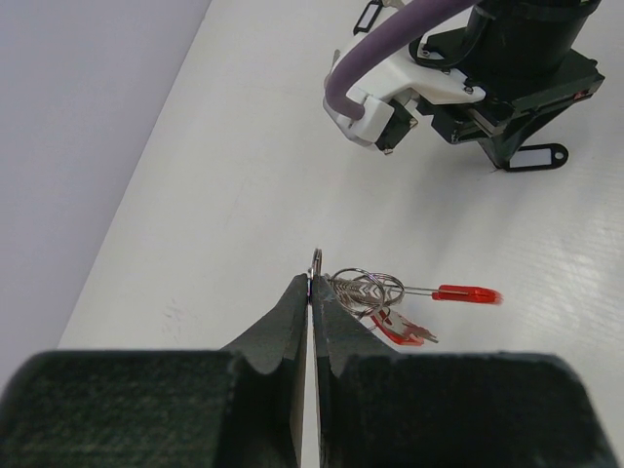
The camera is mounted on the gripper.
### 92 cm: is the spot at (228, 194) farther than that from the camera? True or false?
False.

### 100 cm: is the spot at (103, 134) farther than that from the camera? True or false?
False.

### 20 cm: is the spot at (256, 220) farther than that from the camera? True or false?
True.

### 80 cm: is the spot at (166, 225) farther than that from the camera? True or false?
False.

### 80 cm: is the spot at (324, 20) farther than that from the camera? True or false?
False.

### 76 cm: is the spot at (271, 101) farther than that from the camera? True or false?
False.

